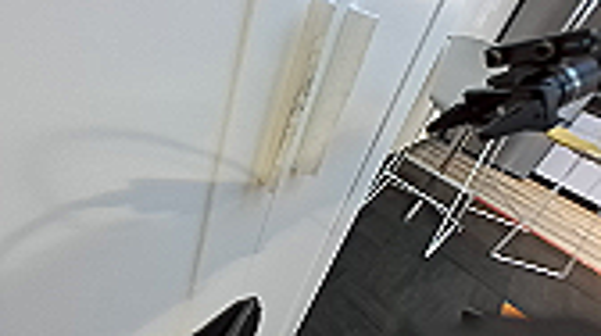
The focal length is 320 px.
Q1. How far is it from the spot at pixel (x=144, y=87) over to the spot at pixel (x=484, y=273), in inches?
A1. 82.5 in

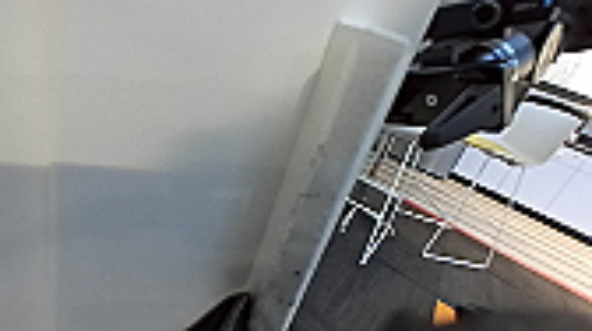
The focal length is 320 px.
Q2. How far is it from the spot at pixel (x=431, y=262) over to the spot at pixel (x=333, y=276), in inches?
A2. 31.4 in

